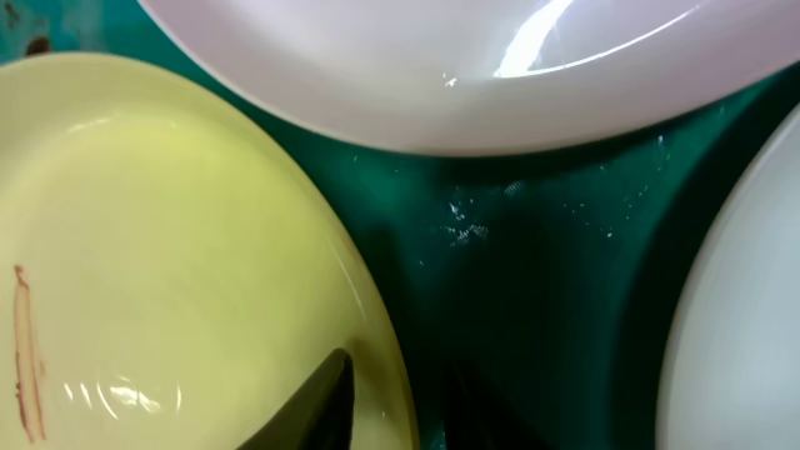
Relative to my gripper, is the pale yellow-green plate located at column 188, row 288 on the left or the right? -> Left
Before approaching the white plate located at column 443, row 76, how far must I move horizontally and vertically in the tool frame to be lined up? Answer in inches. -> Right by 0.4 inches and up by 2.5 inches
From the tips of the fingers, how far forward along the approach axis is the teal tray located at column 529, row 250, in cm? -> 0.9 centimeters
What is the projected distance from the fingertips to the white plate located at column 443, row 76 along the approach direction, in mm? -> 25 millimeters
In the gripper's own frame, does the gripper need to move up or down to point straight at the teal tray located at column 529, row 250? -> Up
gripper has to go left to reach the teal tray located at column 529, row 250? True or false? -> False
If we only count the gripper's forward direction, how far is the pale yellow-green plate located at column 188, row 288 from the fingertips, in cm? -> 2.5 centimeters
